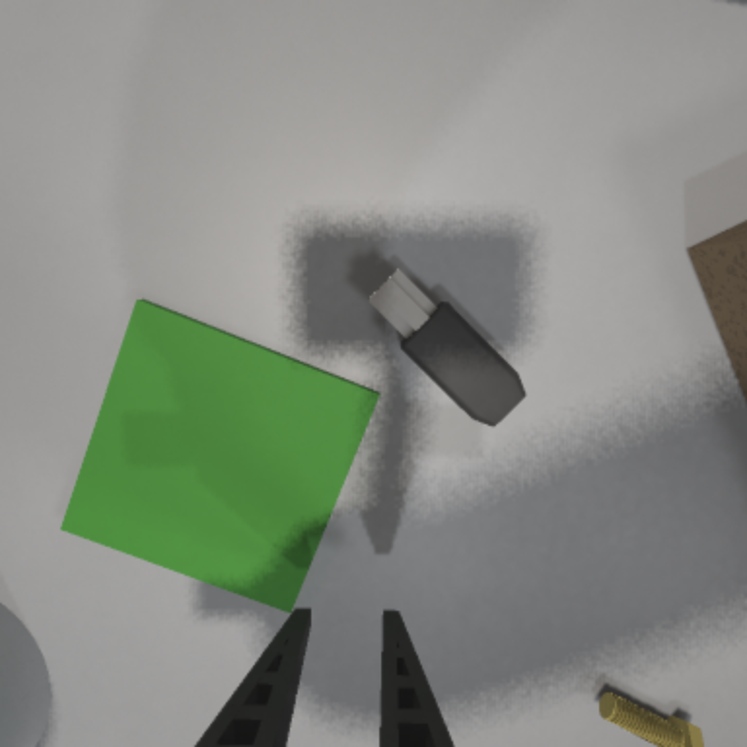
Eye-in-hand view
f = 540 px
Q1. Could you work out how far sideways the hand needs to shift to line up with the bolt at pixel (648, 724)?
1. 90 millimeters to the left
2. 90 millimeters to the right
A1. 2.

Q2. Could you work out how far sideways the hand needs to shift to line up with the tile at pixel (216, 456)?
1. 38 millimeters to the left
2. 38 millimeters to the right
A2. 1.

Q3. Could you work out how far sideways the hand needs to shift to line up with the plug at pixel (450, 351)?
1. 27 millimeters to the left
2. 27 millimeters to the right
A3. 2.

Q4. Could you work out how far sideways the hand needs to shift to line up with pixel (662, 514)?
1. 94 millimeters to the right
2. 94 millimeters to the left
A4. 1.

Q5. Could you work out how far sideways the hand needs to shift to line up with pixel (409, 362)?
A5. 17 millimeters to the right

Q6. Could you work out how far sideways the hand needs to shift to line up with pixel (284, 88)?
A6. 17 millimeters to the left

